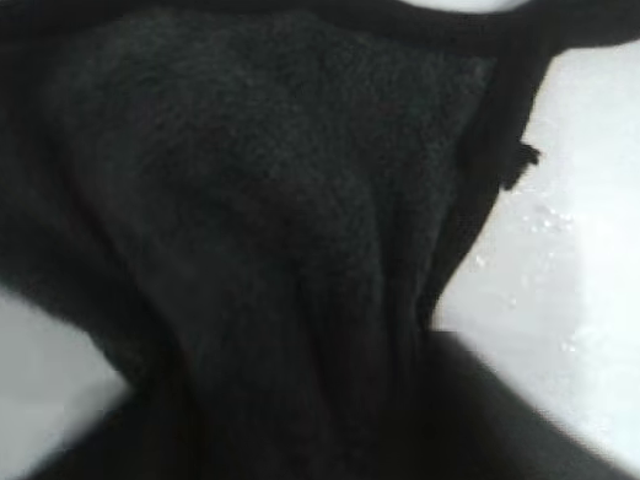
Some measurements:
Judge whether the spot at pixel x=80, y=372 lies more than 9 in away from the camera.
No.
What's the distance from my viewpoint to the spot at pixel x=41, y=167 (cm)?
Approximately 12 cm.
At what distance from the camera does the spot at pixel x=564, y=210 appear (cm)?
About 14 cm from the camera.
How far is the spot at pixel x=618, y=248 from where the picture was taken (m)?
0.14 m or so.
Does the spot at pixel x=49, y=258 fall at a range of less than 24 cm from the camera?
Yes.
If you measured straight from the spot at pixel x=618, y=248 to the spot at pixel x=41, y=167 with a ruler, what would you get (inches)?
The distance is about 5 in.
